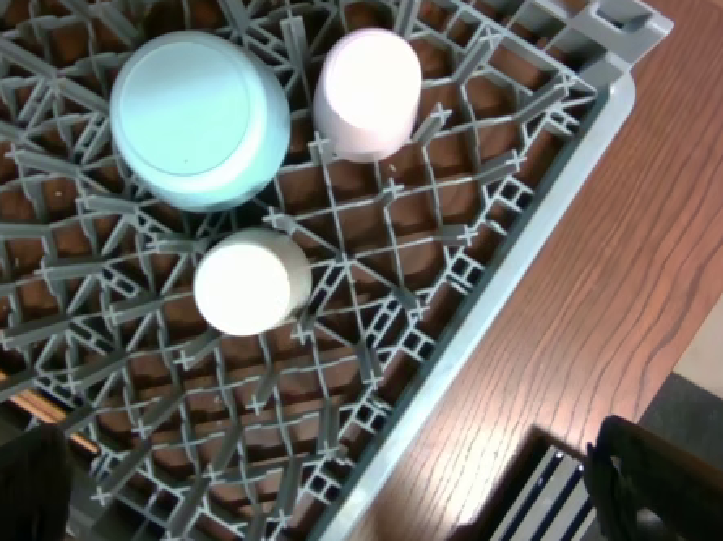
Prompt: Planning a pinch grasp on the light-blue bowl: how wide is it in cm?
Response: 11.2

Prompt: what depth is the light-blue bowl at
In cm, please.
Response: 31.8

